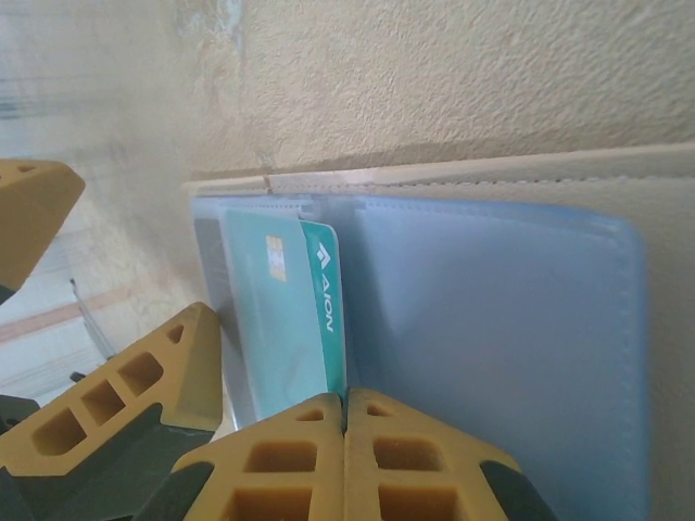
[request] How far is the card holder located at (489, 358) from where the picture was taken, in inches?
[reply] 2.9 inches
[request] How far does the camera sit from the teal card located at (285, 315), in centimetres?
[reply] 11.5 centimetres
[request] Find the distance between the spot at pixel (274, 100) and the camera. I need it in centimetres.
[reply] 10.4 centimetres
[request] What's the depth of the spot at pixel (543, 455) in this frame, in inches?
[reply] 2.8 inches
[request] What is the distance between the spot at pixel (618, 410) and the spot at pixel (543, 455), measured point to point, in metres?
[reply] 0.017 metres
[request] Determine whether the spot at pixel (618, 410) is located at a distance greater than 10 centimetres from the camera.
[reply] no
